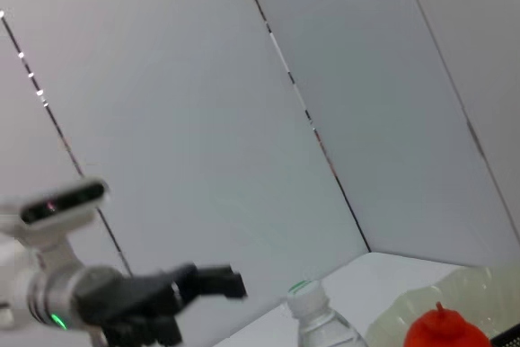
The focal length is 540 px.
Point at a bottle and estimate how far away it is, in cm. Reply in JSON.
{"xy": [319, 327], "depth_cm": 43.2}
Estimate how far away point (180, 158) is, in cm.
92.9
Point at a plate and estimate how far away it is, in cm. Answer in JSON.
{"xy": [504, 287], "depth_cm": 60.0}
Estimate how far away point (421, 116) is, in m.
0.733
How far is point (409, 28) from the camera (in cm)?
67.9
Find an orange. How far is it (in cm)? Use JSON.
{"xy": [444, 341], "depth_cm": 51.7}
